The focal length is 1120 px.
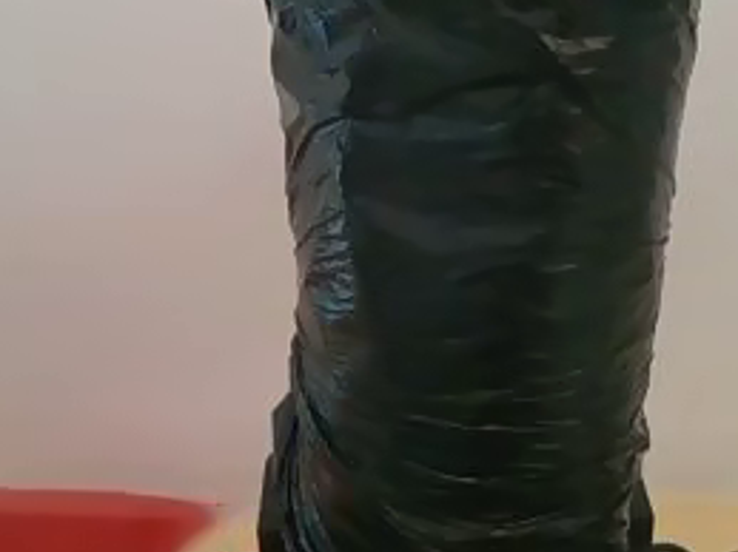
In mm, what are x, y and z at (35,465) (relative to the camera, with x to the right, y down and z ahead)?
(-150, 85, 513)

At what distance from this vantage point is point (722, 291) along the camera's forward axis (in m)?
0.408

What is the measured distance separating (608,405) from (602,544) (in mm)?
19

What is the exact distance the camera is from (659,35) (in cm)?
10.2

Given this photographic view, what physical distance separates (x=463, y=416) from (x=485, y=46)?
4.0 centimetres

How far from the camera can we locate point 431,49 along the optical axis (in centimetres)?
10.1

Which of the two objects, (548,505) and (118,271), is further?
(118,271)

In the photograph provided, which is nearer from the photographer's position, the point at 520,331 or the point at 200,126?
the point at 520,331

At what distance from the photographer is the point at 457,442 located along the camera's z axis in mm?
120

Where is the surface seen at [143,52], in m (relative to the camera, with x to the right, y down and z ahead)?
(-0.086, -0.085, 0.427)

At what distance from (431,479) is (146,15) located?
33.4 centimetres

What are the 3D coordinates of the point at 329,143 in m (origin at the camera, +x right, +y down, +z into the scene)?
(-0.004, -0.013, 0.110)

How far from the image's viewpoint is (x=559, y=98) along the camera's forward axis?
0.102m

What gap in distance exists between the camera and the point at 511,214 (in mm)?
107

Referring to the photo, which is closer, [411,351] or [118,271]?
[411,351]

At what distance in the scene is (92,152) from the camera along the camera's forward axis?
1.480 ft

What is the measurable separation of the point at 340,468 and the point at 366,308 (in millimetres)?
23

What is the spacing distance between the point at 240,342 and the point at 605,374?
0.352 m

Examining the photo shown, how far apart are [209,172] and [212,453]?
0.125 metres

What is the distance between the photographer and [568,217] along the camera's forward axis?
0.108 m

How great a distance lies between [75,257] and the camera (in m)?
0.471
